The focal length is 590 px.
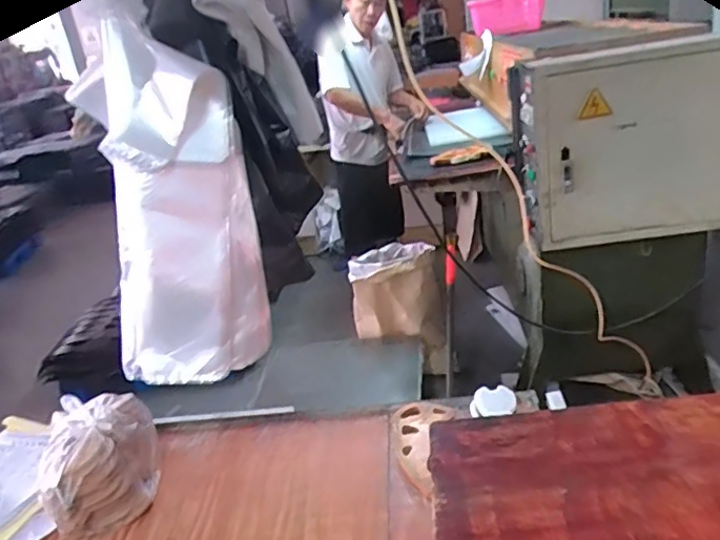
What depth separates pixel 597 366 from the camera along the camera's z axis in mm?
2004

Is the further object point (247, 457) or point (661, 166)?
point (661, 166)

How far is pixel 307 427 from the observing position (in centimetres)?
119.5

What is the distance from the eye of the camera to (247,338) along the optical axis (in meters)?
0.865

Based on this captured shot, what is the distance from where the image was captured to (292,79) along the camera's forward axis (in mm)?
913

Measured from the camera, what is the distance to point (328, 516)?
97.0 cm

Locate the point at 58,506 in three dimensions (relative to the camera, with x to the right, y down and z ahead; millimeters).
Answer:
(-499, 392, 975)

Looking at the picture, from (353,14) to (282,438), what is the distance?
70.78 inches

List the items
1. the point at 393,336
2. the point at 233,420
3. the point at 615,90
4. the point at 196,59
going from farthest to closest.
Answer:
the point at 393,336, the point at 615,90, the point at 233,420, the point at 196,59

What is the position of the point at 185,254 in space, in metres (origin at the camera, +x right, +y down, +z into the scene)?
(-0.228, -0.020, 0.770)

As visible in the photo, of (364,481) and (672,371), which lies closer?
(364,481)

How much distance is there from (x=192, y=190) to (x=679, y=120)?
1242mm

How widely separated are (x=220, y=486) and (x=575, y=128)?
3.753 feet

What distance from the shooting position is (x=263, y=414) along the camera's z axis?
1.271 meters

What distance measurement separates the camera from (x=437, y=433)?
79.2 centimetres

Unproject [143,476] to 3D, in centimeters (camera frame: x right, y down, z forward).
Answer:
(-41.6, 39.7, 113.1)

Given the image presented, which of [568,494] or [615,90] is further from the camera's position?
[615,90]

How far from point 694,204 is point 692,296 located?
372 millimetres

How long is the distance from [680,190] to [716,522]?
45.55 inches

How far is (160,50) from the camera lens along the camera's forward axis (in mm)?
734

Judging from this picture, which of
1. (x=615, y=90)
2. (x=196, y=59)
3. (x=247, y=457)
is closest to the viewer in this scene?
(x=196, y=59)

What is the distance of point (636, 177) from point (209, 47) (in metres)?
1.179

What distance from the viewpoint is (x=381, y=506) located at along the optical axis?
96.6cm
